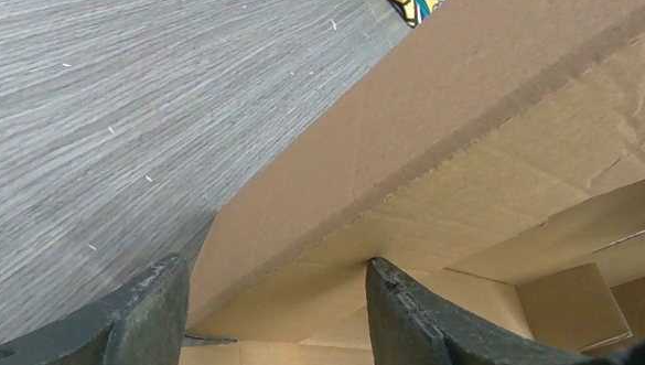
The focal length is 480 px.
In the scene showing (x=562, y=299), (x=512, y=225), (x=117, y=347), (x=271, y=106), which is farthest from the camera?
(x=562, y=299)

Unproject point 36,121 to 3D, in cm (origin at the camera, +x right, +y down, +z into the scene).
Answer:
(-11.2, -2.4, 17.9)

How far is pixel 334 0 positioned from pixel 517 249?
0.28 m

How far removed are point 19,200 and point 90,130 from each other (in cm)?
4.6

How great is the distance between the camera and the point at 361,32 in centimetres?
43.8

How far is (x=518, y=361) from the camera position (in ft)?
0.21

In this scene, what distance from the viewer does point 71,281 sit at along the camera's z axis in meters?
0.16

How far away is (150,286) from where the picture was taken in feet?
0.36

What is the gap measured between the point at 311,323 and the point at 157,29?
176 mm

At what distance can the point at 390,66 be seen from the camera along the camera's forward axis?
155 mm

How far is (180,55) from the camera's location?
25.7 centimetres

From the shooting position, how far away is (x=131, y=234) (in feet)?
0.59

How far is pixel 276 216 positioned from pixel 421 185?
5.7 centimetres

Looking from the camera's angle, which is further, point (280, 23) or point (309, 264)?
point (280, 23)

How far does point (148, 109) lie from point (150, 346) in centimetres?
14.7

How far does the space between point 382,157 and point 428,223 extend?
0.079ft

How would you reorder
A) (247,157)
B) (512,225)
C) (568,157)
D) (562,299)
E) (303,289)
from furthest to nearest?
1. (562,299)
2. (247,157)
3. (303,289)
4. (512,225)
5. (568,157)

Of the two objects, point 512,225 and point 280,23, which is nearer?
point 512,225

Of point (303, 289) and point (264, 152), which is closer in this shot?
point (303, 289)

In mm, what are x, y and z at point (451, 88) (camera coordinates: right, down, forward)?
(33, -24, 127)

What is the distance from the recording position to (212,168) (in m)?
0.23

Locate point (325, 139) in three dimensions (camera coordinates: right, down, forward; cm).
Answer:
(0.1, -1.5, 16.5)

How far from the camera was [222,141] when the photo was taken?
244 millimetres
